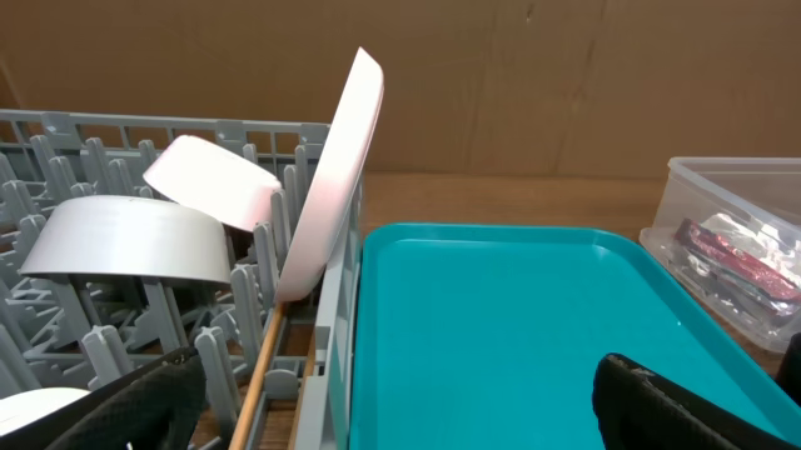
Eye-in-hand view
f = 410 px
Query: Is the plate @ column 332, row 176 inside 0.069 metres of the manipulator's finger tips? Write 1 for yes and 0 for no.
Result: 0
